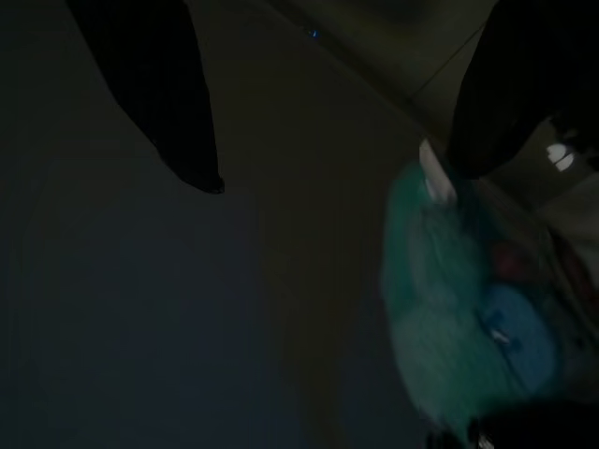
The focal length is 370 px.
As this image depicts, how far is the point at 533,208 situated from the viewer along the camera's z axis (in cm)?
82.4

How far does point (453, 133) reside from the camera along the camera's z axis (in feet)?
0.342

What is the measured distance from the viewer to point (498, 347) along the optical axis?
9.2 centimetres

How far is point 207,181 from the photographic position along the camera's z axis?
0.098 metres

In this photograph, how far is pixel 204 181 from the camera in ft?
0.318
